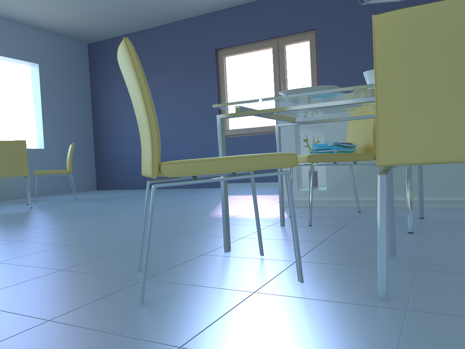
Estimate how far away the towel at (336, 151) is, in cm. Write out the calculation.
Edge pixels: (311, 152), (356, 150)
Physical size ≈ 26.1 cm
Apparent size = √((356 − 311)² + (152 − 150)²) = 45 px
Focal length ≈ 400 px
Distance = focal length × physical size ÷ apparent size = 400 × 26.1 ÷ 45 = 232.0 cm
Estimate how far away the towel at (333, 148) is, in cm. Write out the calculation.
Edge pixels: (311, 148), (355, 147)
Physical size ≈ 25.5 cm
Apparent size = √((355 − 311)² + (148 − 147)²) = 44 px
Distance = focal length × physical size ÷ apparent size = 400 × 25.5 ÷ 44 = 231.8 cm
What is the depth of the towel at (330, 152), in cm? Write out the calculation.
Edge pixels: (311, 152), (355, 151)
Physical size ≈ 25.7 cm
Apparent size = √((355 − 311)² + (152 − 151)²) = 44 px
Distance = focal length × physical size ÷ apparent size = 400 × 25.7 ÷ 44 = 233.6 cm
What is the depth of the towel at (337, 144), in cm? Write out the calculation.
Edge pixels: (312, 145), (356, 145)
Physical size ≈ 25.5 cm
Apparent size = 356 − 312 = 44 px
Distance = focal length × physical size ÷ apparent size = 400 × 25.5 ÷ 44 = 231.8 cm
